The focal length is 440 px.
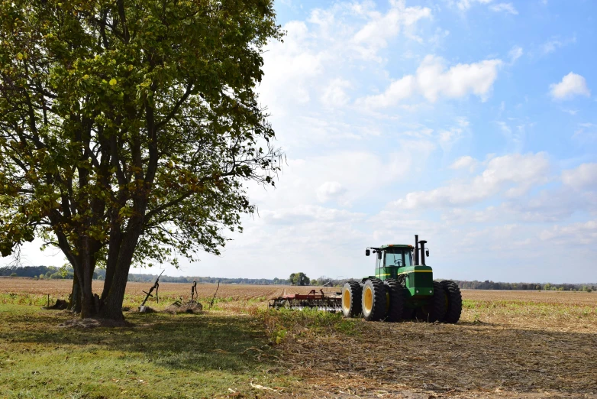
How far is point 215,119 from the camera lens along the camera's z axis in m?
13.6

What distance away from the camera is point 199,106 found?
17.0 m

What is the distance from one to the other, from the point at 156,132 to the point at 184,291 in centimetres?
4884

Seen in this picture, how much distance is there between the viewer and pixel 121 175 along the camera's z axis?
14164 millimetres

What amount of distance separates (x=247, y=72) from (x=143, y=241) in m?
9.63

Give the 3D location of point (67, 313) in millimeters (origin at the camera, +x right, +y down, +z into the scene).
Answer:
(-9179, 4537, 17688)

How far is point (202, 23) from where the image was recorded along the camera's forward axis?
1116cm

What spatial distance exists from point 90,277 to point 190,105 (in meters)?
6.87

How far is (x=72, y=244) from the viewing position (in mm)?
16438

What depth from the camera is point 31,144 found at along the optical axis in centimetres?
1420

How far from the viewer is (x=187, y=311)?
1898 cm

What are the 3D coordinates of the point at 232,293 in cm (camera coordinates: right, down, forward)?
(-770, 1099, 5188)

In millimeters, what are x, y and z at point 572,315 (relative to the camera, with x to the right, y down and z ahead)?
(12817, 5401, 20781)

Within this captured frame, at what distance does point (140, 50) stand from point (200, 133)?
353cm

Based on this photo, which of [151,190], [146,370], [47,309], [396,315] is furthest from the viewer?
[47,309]

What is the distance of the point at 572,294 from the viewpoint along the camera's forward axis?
78.2m

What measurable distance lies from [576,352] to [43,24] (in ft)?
53.9

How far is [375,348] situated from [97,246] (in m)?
11.1

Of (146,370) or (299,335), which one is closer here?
(146,370)

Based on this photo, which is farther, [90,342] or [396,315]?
[396,315]

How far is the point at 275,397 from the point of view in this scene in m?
6.09

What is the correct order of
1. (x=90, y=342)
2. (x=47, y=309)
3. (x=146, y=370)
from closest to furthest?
(x=146, y=370), (x=90, y=342), (x=47, y=309)

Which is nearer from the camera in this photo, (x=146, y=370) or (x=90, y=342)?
(x=146, y=370)
